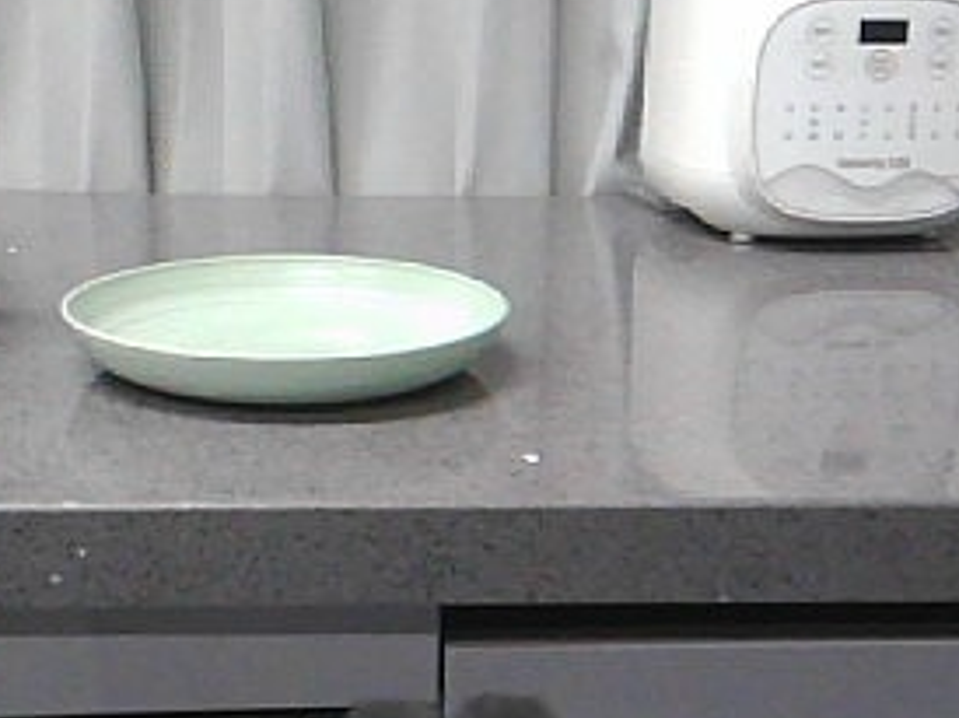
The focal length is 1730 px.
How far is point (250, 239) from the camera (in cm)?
105.1
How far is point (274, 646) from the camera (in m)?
0.633
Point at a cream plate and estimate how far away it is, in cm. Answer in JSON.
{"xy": [232, 323], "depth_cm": 80.9}
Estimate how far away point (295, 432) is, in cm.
67.9
